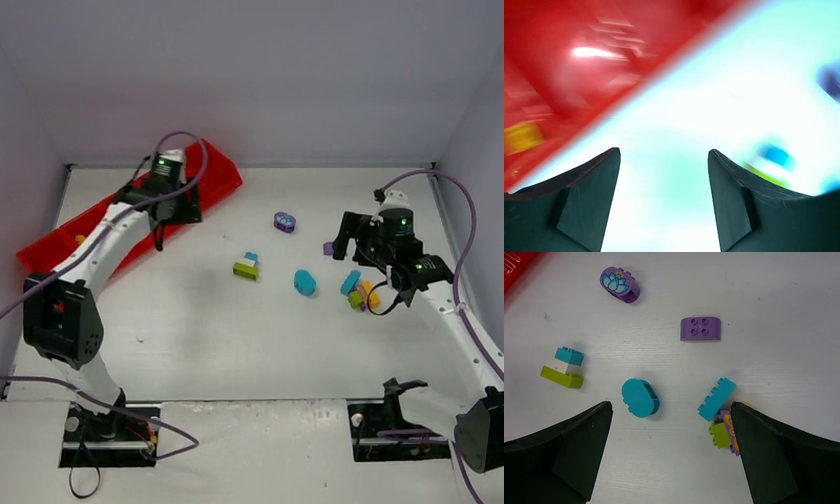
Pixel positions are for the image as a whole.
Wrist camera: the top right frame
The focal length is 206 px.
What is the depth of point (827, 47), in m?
0.320
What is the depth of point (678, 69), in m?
0.295
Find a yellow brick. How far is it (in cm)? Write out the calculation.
Position in the image: (522, 138)
Edge pixels: (515, 123), (527, 150)
Apparent size = √((527 − 515)² + (150 − 123)²) = 30 px
True size ≈ 3.8 cm
Depth = focal length × true size ÷ apparent size = 206 × 3.8 ÷ 30 = 26.1 cm
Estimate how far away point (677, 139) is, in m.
0.310
